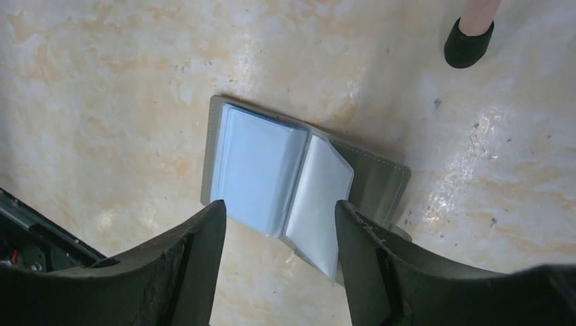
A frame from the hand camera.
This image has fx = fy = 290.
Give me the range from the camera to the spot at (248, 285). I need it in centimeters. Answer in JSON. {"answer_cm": 28.8}
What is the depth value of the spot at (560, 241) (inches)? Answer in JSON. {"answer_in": 6.9}
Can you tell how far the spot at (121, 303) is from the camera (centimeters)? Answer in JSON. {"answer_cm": 5.4}
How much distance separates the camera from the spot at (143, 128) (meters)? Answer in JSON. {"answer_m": 0.279}
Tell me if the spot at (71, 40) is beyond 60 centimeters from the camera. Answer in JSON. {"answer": false}
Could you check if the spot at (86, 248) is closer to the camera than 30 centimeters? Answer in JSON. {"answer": false}
